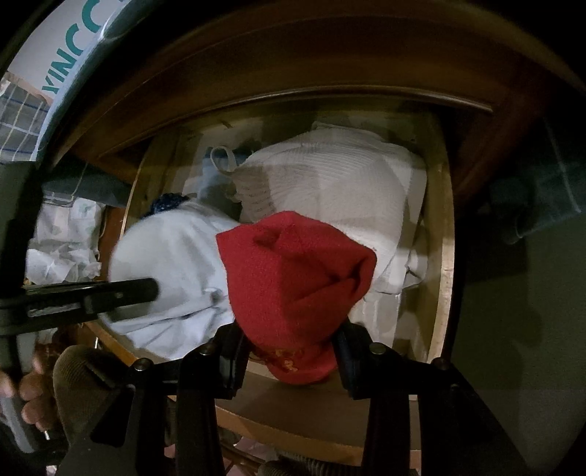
How far back from the lens is pixel (382, 150) in cm? No need to be exact. Return JSON.
=> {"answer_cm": 18}
Which object has the greater depth, pixel (436, 136) or pixel (175, 90)? Return JSON.
=> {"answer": "pixel (436, 136)"}
Estimate how far pixel (242, 336) lies from pixel (201, 80) in the physical scene. Measure in cm. No need to be exact. Return JSON.
=> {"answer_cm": 13}
Depth of pixel (201, 80) from the viewer in cm? No need to be exact. Return JSON.
=> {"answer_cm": 9}
